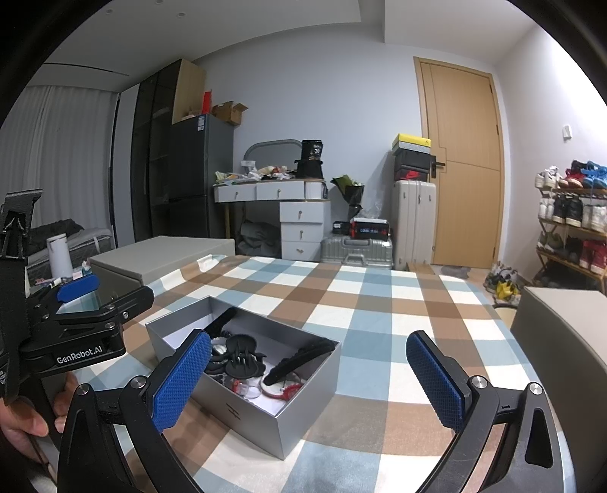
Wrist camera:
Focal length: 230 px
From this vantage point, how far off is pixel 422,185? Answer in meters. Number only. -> 1.43
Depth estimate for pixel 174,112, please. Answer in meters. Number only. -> 1.74
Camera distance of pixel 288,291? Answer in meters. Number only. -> 0.46
